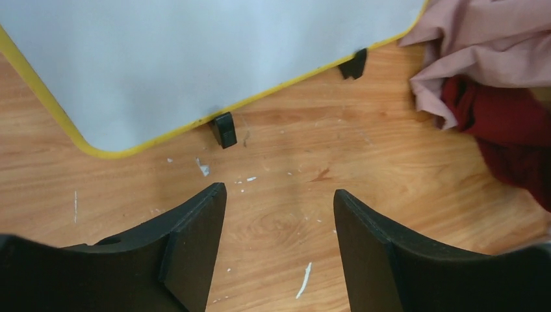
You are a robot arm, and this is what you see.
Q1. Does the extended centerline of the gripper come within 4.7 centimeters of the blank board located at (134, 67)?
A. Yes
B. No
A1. B

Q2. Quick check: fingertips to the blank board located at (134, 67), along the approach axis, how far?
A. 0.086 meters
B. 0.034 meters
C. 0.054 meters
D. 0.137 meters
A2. C

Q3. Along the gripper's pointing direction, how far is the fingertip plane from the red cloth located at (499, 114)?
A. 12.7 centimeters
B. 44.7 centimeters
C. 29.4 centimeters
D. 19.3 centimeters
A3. D

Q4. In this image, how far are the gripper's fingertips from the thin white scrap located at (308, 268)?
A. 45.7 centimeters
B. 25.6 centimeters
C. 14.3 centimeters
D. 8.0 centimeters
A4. C

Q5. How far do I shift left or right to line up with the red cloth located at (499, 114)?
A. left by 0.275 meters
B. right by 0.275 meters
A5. B

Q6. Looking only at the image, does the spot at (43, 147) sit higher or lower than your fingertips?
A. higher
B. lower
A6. A

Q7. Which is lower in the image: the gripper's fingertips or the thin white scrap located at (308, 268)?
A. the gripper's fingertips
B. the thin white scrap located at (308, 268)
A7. B

